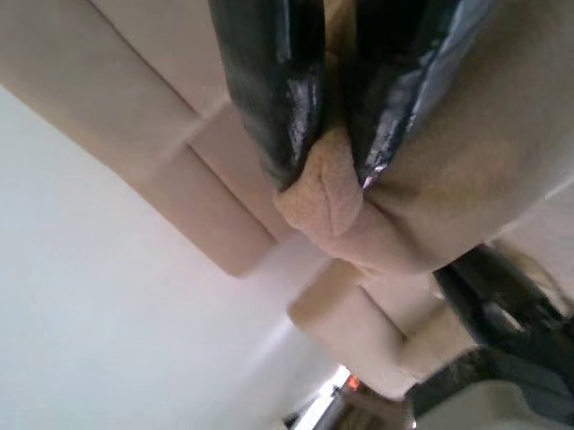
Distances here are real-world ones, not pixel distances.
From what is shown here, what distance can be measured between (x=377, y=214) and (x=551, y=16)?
63 millimetres

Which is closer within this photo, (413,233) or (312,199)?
(312,199)

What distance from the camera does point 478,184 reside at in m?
0.11

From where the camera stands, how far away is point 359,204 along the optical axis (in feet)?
0.27

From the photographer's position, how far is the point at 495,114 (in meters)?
0.10

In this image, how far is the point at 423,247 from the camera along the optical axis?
0.398 feet

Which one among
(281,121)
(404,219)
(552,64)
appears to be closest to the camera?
(281,121)

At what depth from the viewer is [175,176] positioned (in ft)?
3.03

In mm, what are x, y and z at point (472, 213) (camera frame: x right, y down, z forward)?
(59, -2, 111)

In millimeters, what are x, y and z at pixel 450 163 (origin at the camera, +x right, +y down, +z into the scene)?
(48, -16, 103)

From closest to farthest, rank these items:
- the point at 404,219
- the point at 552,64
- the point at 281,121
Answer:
the point at 281,121 → the point at 552,64 → the point at 404,219

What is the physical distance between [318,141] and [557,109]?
73 mm

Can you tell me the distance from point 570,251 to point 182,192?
0.97m

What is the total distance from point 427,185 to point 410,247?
0.02 metres

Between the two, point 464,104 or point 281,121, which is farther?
point 464,104

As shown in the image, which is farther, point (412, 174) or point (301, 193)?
point (412, 174)

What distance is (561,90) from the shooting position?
0.09 m

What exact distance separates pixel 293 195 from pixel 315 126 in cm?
1.8

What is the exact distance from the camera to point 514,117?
0.10 metres

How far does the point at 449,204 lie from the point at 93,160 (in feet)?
3.20

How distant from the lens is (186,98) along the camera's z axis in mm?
695

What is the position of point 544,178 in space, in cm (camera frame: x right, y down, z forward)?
(7.7, -1.2, 10.5)

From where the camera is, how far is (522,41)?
8.5 centimetres
